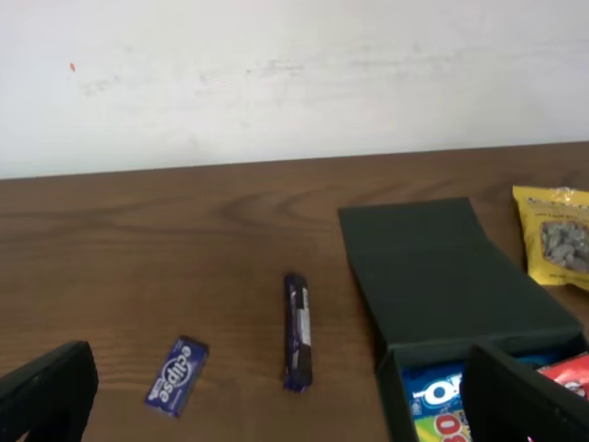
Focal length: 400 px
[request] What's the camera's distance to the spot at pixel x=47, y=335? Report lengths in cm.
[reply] 47.5 cm.
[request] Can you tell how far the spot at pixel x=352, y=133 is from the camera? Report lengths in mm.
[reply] 668 mm.
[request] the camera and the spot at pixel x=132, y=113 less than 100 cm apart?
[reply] Yes.
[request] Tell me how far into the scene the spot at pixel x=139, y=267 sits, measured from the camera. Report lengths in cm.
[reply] 53.6 cm.
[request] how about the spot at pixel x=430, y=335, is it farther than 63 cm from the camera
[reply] No.
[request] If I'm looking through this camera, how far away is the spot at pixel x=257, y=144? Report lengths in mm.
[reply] 663 mm.
